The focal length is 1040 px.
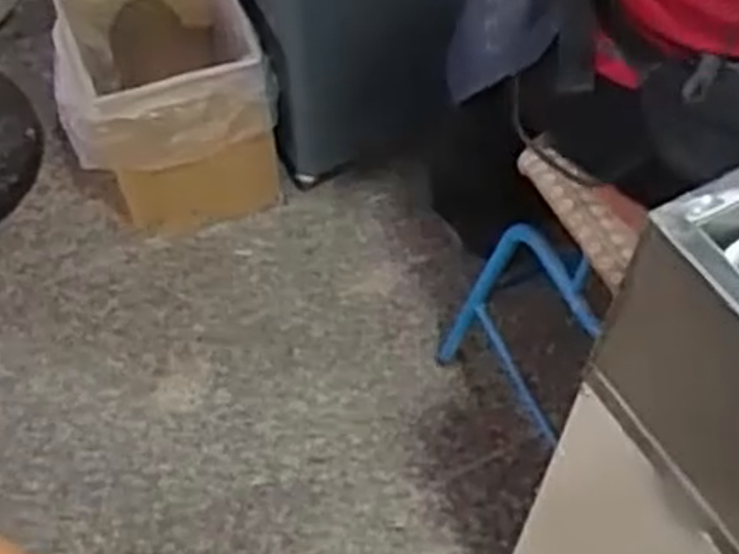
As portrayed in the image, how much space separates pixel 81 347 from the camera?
168.2 centimetres

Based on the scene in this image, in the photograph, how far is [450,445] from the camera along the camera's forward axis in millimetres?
1587

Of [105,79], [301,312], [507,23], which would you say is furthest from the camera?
[301,312]

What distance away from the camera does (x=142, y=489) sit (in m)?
1.55

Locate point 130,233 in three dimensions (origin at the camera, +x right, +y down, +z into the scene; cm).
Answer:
(-41.5, -7.6, 179.4)

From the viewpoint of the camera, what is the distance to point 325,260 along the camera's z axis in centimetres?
177.8

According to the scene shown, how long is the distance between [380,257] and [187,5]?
1.725 feet

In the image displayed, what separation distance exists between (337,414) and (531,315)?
0.35m

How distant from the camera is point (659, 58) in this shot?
0.88 m

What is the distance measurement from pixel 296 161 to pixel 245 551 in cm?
68.3

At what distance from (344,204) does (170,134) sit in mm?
381

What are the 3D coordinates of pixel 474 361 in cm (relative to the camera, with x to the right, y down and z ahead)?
(16.7, 13.5, 167.6)

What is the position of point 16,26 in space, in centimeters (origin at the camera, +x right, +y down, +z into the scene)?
(-69.8, -49.5, 202.5)

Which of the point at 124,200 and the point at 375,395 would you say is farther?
the point at 124,200

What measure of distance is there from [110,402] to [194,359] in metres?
0.14

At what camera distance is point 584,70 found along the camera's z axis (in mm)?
927

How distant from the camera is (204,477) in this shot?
1.55 meters

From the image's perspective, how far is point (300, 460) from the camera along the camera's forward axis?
157.6 cm

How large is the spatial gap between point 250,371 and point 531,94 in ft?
2.52

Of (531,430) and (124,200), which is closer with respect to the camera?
(531,430)

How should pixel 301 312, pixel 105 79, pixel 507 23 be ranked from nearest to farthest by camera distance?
1. pixel 507 23
2. pixel 105 79
3. pixel 301 312

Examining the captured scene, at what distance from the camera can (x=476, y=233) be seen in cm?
175.9
